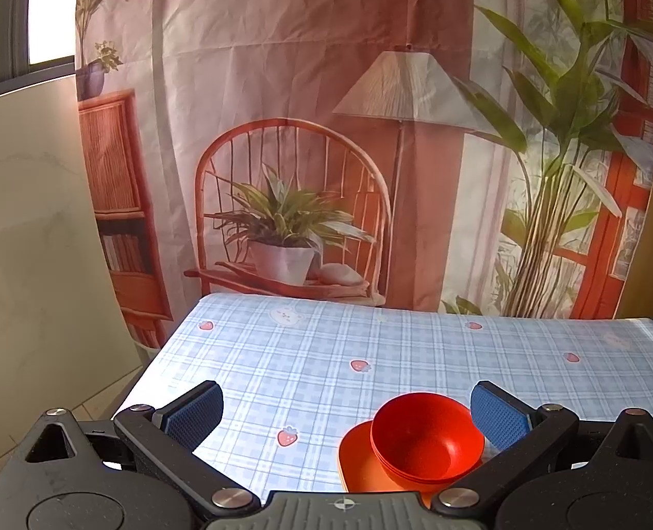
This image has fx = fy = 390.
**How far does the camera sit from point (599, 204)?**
57.8 centimeters

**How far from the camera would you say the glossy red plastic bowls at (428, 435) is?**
39.4 centimeters

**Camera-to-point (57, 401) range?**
99.7 centimeters

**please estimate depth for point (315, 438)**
43.2 centimeters

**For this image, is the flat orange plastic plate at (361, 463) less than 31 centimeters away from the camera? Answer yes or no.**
no

